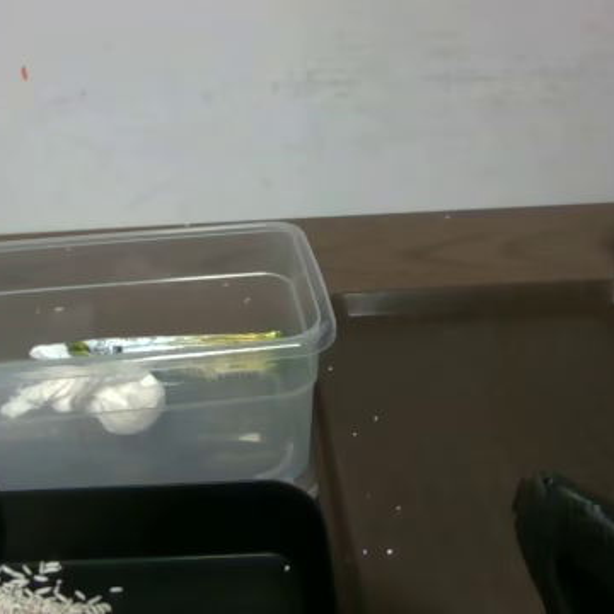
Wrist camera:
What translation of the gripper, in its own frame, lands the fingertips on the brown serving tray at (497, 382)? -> 16.1 centimetres to the right; 13.4 centimetres down; 23.8 centimetres forward
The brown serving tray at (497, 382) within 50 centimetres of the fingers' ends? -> yes
